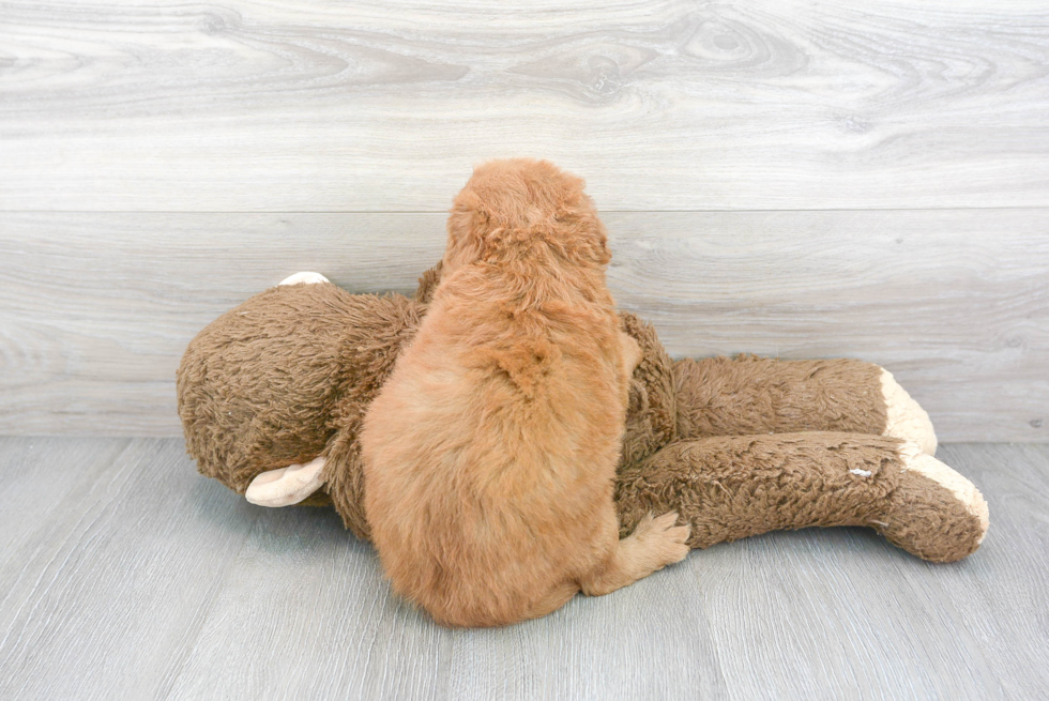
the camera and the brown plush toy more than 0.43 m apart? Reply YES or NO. YES
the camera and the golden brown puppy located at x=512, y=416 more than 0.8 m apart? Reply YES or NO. NO
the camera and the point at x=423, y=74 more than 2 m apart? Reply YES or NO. NO
